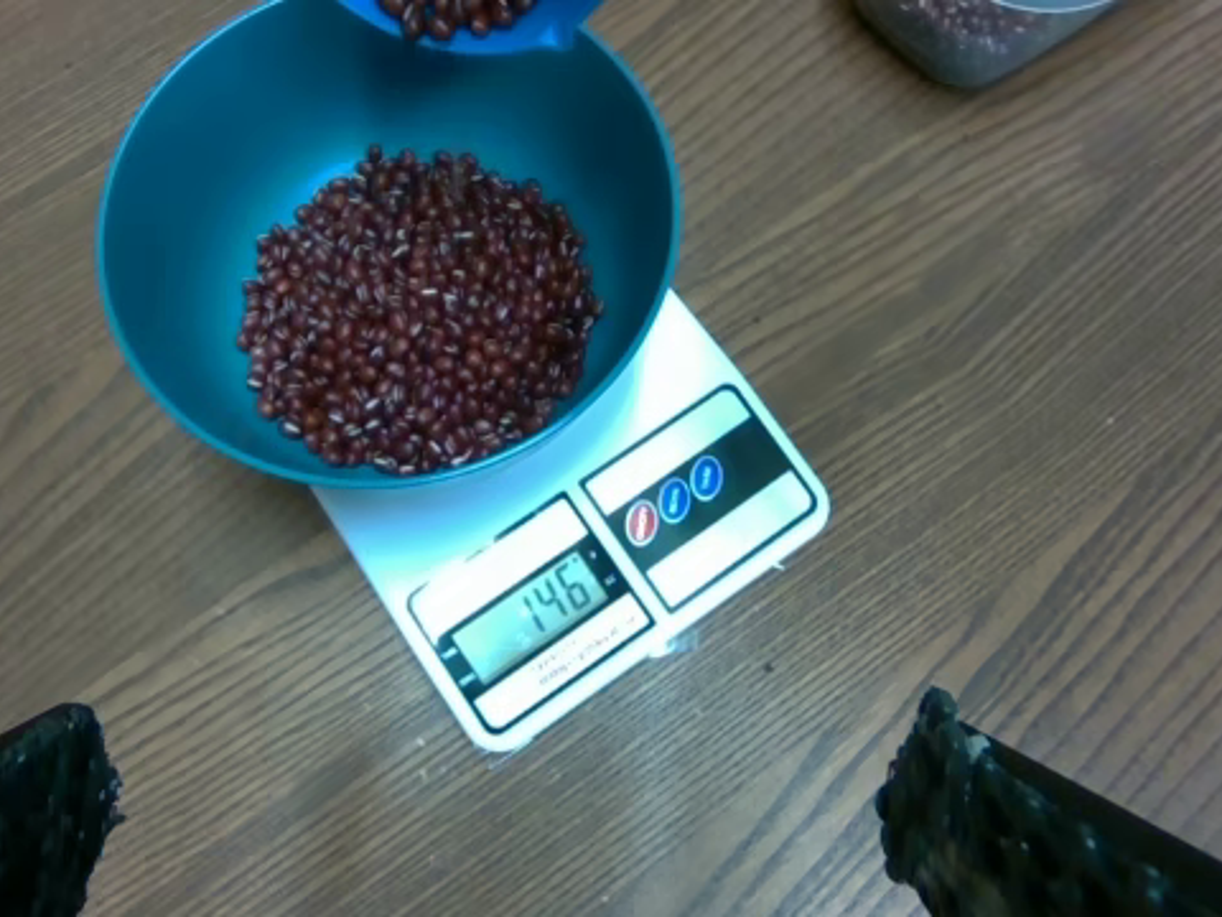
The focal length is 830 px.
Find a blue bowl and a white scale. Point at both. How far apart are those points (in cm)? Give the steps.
Blue bowl: pixel (299, 87), depth: about 28.3 cm
White scale: pixel (548, 564), depth: about 29.1 cm
Gap across the image: about 18.5 cm
Depth gap = 29.1 - 28.3 = 0.8 cm
Distance = sqrt(gap across the image^2 + depth gap^2) = sqrt(18.5^2 + 0.8^2) = 18.5 cm
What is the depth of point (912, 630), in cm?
29.8
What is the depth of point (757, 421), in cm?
30.2
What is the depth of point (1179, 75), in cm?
36.2
